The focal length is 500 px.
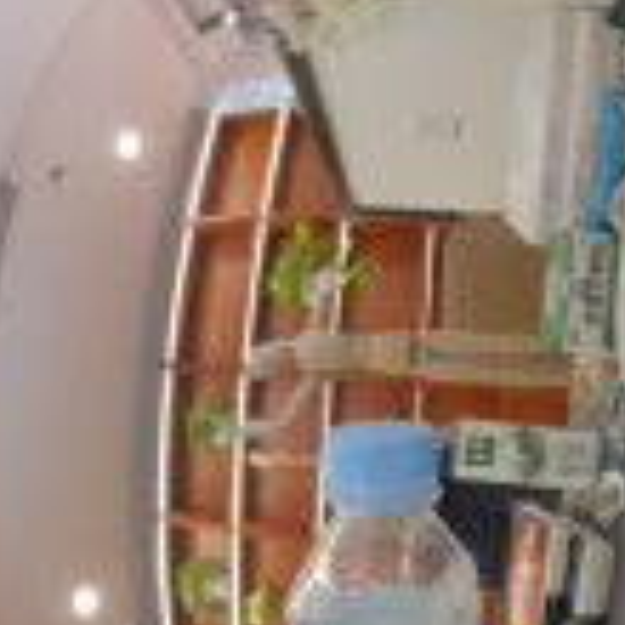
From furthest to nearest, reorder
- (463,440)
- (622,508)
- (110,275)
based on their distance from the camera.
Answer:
(110,275) > (463,440) > (622,508)

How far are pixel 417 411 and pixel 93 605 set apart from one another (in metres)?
1.935

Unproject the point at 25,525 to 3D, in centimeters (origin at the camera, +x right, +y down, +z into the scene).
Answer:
(-124.8, 78.8, 168.2)

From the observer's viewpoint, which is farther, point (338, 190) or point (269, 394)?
point (269, 394)

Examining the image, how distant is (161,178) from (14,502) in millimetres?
1828

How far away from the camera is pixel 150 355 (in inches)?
103.88

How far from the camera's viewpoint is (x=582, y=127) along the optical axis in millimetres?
356

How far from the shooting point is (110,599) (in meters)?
2.155

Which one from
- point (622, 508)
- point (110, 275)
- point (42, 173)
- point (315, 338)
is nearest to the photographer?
point (622, 508)

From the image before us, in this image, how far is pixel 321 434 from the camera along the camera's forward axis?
2.415 metres

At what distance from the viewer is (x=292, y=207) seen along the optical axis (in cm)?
268.0

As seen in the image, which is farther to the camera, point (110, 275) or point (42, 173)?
point (110, 275)

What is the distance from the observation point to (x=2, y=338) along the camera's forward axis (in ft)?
5.410

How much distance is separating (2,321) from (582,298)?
193.4cm

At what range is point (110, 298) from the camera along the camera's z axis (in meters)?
2.329

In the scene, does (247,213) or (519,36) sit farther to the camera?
(247,213)

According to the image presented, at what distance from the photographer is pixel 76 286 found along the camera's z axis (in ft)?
6.836

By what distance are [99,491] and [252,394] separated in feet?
3.082

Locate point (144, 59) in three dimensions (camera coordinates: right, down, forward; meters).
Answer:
(-0.946, -1.422, 2.320)

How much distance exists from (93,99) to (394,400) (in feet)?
6.920

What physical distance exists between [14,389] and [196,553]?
1.420 metres

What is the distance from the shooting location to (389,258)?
2537 mm

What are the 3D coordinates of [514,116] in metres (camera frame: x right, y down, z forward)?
(0.209, -0.230, 0.491)
